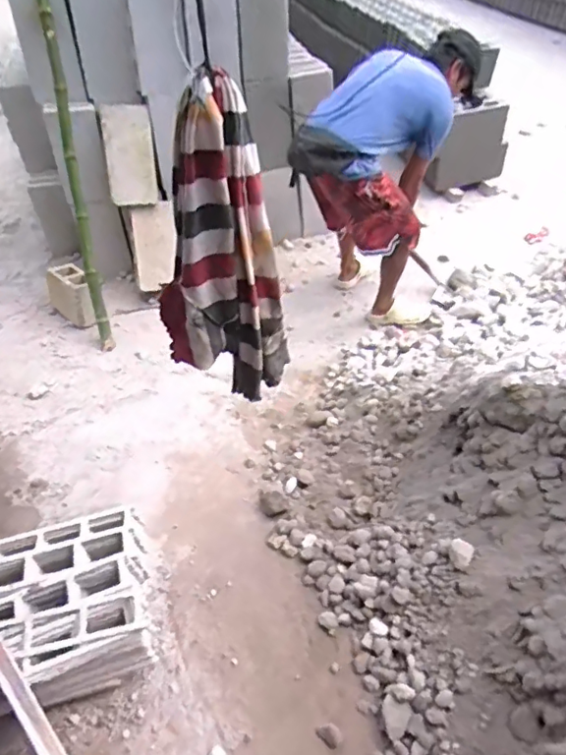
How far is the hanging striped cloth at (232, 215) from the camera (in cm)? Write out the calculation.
Edges: (203, 65), (245, 396)
True size ≈ 44.0 cm
Size in pixels = √((245 − 203)² + (396 − 65)²) = 334 px
Focal length ≈ 550 px
Distance from the camera = focal length × true size / size in pixels = 550 × 44.0 / 334 = 72.5 cm
